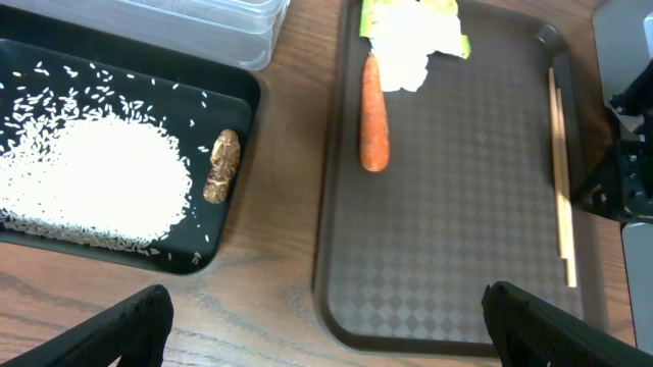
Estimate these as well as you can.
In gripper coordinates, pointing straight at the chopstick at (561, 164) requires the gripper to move down.
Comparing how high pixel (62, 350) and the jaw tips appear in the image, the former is lower.
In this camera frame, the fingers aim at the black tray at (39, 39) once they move up.
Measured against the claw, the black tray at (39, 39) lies left.
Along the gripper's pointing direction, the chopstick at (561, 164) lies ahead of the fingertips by 287 mm.
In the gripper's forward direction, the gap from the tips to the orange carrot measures 234 mm.
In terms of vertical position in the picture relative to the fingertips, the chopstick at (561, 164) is further up.
